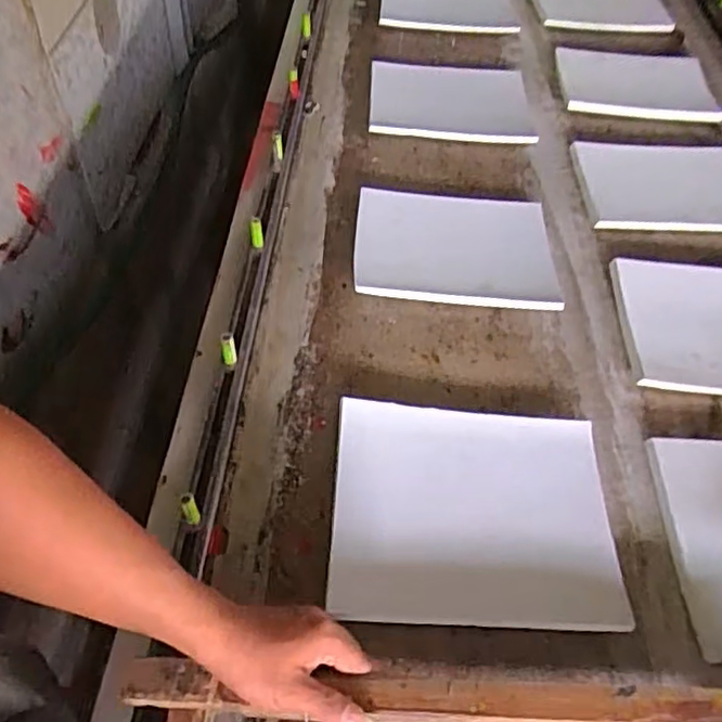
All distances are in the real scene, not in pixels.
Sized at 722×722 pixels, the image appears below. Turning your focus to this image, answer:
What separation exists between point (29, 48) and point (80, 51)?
0.559 feet

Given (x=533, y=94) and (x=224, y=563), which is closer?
(x=224, y=563)

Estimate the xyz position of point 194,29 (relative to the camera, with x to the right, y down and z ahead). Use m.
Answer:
(-0.368, -0.733, 1.456)

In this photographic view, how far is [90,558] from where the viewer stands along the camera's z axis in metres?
0.43

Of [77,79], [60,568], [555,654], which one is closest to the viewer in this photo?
[60,568]

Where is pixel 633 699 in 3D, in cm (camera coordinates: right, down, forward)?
(21.1, 26.1, 52.0)

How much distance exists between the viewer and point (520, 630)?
1.934 ft

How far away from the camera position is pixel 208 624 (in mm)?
482

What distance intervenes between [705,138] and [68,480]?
1.04 m

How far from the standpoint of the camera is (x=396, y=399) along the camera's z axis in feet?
2.40

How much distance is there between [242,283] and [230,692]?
45.7 cm

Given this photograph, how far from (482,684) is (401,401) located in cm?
29.6

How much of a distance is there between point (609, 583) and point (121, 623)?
0.41m

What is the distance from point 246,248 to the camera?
837 millimetres

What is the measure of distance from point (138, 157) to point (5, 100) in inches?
16.24

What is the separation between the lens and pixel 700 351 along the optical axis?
2.536 ft

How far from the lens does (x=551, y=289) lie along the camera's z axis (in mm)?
828

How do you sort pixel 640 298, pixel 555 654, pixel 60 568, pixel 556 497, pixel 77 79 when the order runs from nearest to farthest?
1. pixel 60 568
2. pixel 555 654
3. pixel 556 497
4. pixel 640 298
5. pixel 77 79

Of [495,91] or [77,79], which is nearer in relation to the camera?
[77,79]

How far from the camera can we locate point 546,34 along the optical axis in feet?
3.86

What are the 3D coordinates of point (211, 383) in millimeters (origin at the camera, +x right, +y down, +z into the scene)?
(-161, 23, 723)

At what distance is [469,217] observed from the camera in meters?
0.91
